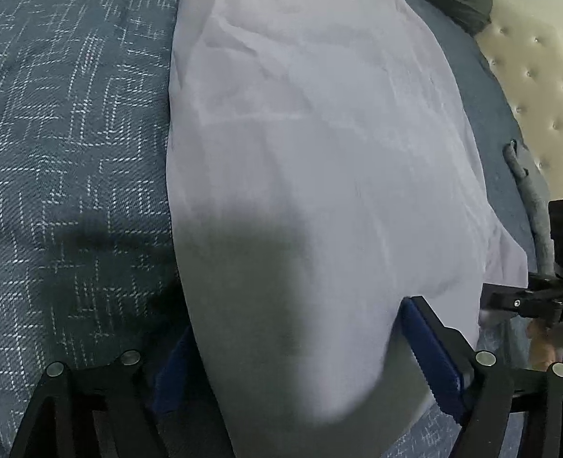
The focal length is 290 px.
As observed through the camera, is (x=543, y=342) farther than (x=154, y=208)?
Yes

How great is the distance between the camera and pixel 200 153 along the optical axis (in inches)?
4.16

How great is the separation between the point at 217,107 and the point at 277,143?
0.029m

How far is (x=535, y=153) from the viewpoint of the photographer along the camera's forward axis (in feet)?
2.019

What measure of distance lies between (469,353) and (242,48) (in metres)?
0.150

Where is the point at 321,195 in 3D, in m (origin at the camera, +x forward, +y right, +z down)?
(0.113, 0.015, -0.013)

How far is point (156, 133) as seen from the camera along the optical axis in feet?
0.380

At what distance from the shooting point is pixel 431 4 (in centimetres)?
59.7

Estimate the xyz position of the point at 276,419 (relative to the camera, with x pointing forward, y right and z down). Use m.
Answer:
(0.092, -0.003, 0.070)

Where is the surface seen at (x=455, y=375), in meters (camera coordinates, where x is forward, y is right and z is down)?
(0.066, 0.049, 0.043)

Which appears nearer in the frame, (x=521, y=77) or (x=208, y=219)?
(x=208, y=219)

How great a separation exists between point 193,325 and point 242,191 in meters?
0.051

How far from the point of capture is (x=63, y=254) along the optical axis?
8.7cm

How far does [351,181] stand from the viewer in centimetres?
12.3

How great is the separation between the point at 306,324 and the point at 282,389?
2.6cm

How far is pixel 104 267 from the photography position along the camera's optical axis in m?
0.095

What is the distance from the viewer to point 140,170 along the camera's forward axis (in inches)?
4.32

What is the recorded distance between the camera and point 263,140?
0.354ft

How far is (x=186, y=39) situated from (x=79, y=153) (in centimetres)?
7.4

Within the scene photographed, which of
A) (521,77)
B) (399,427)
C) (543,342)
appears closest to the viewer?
(399,427)

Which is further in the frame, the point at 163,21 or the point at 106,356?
the point at 163,21

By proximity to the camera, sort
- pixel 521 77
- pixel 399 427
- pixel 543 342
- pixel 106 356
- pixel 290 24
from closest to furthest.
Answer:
pixel 106 356
pixel 399 427
pixel 290 24
pixel 543 342
pixel 521 77

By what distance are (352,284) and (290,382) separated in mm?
44
